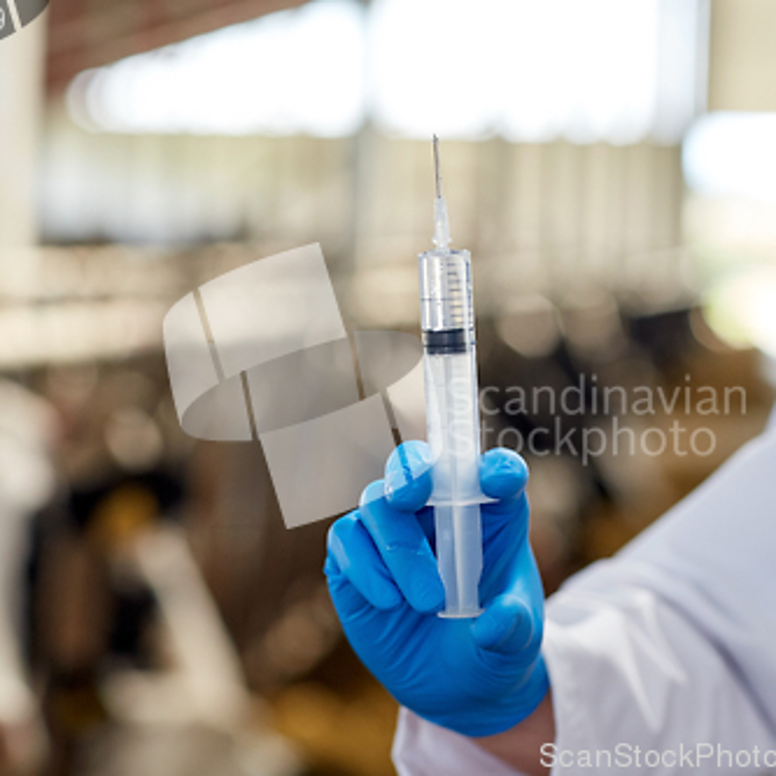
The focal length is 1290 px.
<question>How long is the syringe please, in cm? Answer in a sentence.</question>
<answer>Measured along its longest side, the syringe is about 18.5 cm.</answer>
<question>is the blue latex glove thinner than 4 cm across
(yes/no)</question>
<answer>No.</answer>
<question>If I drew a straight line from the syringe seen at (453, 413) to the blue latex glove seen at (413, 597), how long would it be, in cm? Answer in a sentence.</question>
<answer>Between the syringe seen at (453, 413) and the blue latex glove seen at (413, 597), the distance is 7.3 cm.</answer>
